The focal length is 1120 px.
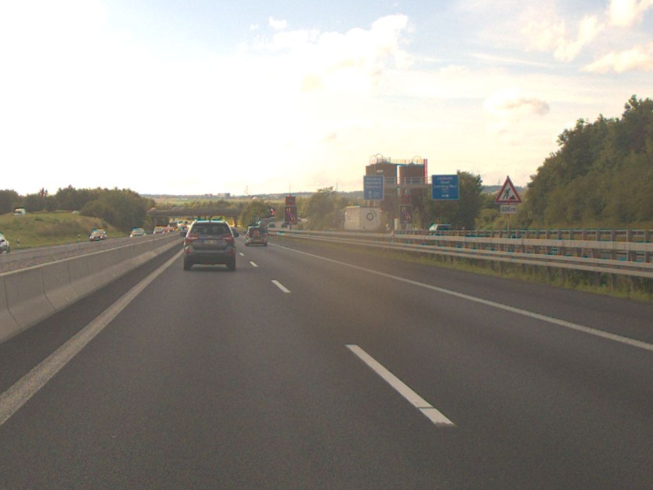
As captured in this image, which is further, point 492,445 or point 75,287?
point 75,287

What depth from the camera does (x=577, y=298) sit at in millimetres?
24473

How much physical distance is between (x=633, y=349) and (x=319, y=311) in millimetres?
7241

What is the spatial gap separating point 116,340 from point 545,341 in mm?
5778

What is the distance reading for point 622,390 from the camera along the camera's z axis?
10924 mm

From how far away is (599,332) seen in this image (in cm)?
1694

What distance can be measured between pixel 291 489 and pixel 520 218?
135 feet

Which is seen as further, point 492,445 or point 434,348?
point 434,348

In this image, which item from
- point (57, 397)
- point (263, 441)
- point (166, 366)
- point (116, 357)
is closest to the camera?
point (263, 441)

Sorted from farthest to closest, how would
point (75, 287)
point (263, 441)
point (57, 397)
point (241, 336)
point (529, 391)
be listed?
point (75, 287) → point (241, 336) → point (529, 391) → point (57, 397) → point (263, 441)

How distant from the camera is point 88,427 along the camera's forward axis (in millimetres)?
8482

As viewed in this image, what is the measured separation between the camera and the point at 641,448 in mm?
8119

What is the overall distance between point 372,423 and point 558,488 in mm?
2421

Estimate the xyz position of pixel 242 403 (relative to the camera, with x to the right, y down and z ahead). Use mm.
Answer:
(-741, 1333, 9877)

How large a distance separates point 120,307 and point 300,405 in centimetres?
1155

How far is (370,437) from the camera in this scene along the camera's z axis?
27.3 ft

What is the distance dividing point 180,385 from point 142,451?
3.11 metres

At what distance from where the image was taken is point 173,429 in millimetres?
8421

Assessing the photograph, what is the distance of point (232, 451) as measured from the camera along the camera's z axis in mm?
7718

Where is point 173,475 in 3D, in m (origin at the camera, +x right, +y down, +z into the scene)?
(-0.96, 1.38, 6.99)

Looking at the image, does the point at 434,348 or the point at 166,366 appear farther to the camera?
the point at 434,348

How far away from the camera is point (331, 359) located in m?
13.0

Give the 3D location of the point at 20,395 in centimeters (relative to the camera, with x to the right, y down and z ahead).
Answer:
(-276, 130, 995)
